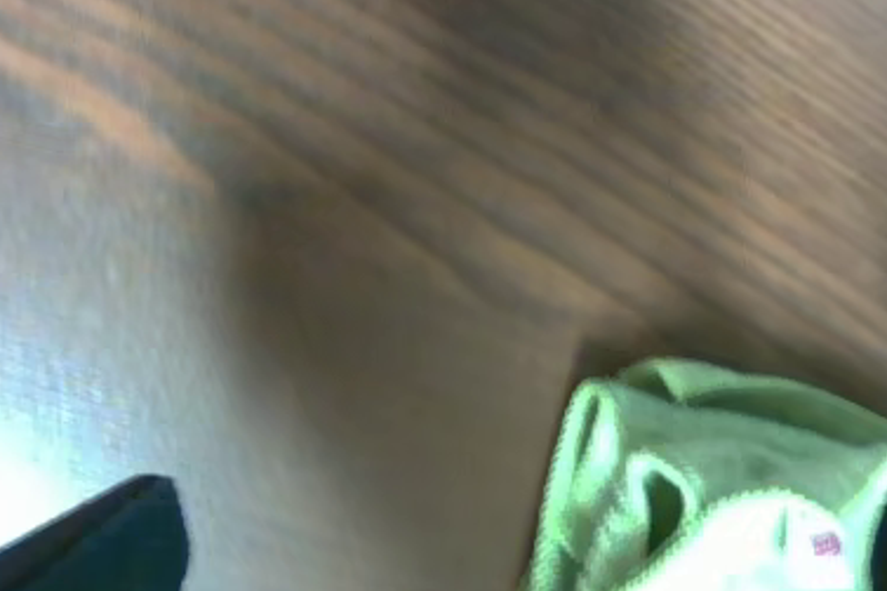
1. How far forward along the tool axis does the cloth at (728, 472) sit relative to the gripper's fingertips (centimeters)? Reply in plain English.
The gripper's remaining advance to be level with the cloth at (728, 472) is 7.8 centimeters.
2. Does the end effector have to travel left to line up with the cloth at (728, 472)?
No
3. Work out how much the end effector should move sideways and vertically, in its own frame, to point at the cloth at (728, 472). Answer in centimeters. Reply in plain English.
To center the cloth at (728, 472) on the tool axis, the gripper moves 5.3 centimeters right and 6.4 centimeters down.
